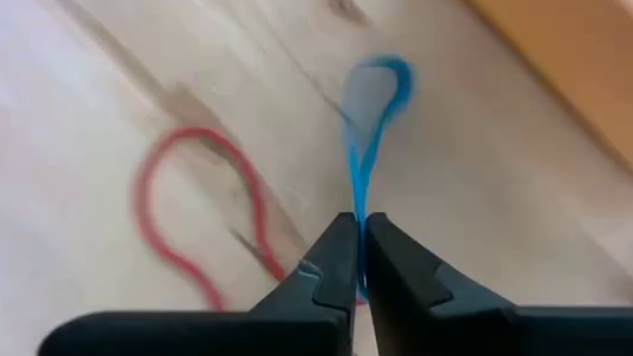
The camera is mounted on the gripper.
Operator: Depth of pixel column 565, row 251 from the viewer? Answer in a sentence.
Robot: From the viewpoint of this photo, pixel column 565, row 251 is 12.9 centimetres away.
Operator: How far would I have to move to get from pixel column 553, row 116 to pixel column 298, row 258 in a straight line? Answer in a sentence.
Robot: Measured in 3D, the distance from pixel column 553, row 116 to pixel column 298, row 258 is 10.3 centimetres.
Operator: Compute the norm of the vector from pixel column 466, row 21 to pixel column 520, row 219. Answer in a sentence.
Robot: Measured in 3D, the distance from pixel column 466, row 21 to pixel column 520, row 219 is 7.3 centimetres.
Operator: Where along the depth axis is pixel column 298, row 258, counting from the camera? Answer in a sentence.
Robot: The scene depth at pixel column 298, row 258 is 13.5 centimetres.
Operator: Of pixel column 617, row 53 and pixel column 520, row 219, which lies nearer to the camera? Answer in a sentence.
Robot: Between pixel column 520, row 219 and pixel column 617, row 53, the nearer to the camera turns out to be pixel column 617, row 53.
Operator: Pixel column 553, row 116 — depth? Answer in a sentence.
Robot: The distance from the camera to pixel column 553, row 116 is 13.2 centimetres.
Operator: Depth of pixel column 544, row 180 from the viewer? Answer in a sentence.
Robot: The distance from the camera to pixel column 544, row 180 comes out to 13.1 centimetres.
